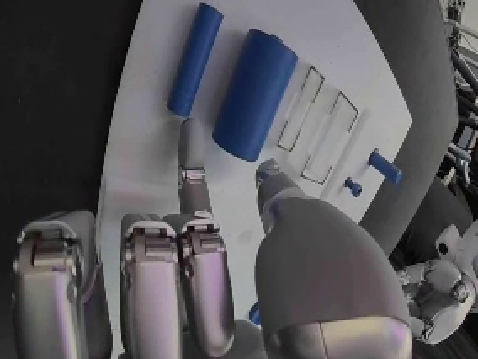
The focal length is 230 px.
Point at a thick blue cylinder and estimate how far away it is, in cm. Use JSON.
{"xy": [265, 66], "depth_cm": 11.5}
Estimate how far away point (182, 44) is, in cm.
11.8
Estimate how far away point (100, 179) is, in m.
0.14
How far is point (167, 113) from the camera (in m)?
0.13
